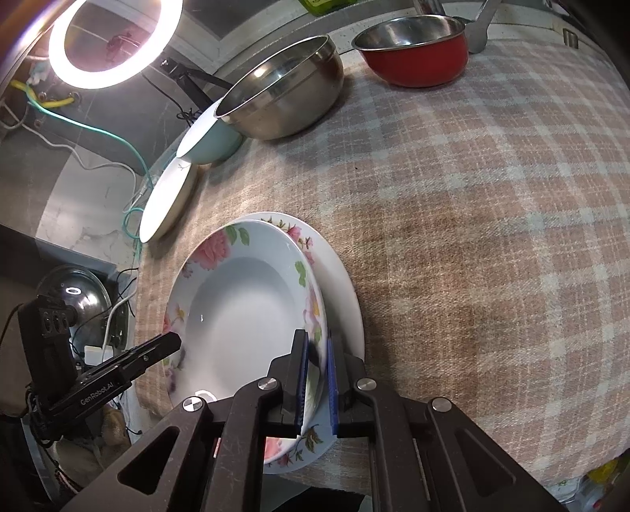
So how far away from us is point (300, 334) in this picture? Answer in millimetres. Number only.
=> 116
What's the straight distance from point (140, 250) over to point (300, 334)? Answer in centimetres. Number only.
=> 57.5
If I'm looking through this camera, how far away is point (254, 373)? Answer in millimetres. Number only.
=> 169
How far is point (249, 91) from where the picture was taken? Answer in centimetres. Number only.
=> 22.5
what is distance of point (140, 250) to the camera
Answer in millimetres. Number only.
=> 488
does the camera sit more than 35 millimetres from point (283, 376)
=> Yep.
